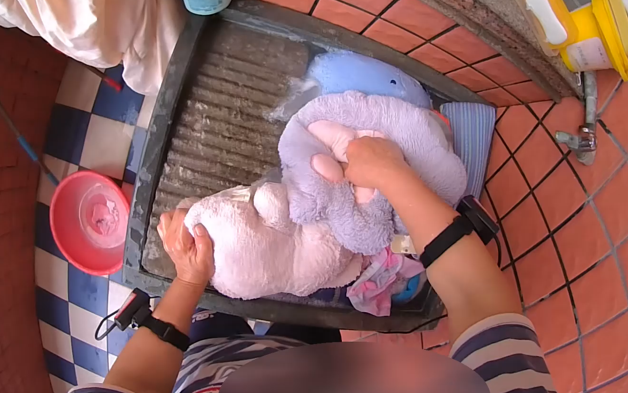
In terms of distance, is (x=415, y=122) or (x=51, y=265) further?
(x=51, y=265)

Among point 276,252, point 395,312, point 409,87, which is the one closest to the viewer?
point 276,252

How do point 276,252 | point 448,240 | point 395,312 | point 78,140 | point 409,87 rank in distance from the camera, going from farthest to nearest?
1. point 78,140
2. point 395,312
3. point 409,87
4. point 276,252
5. point 448,240

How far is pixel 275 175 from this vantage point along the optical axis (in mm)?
486

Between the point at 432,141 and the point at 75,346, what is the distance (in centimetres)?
181.4

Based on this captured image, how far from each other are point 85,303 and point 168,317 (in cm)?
120.7

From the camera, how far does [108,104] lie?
3.246ft

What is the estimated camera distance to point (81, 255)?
37.75 inches

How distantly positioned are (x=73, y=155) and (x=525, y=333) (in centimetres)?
145.7

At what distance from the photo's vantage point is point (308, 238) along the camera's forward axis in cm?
43.9

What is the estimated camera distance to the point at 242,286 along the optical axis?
0.41 metres

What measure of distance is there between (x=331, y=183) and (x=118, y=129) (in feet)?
3.69

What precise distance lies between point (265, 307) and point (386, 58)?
0.52m

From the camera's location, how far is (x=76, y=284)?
101.2 centimetres

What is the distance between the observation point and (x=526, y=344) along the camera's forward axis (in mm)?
189

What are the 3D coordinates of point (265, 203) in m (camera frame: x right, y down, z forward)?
(-0.066, 0.009, 0.393)

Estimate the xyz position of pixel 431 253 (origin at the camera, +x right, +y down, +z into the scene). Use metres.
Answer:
(0.139, 0.070, 0.323)

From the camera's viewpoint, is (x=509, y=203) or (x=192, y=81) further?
(x=509, y=203)

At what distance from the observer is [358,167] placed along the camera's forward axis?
42.4cm

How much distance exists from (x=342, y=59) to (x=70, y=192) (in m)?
1.10

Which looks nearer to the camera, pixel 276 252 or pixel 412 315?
pixel 276 252

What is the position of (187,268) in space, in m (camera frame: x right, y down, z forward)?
(-0.182, 0.109, 0.392)

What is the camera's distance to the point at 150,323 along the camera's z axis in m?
0.34
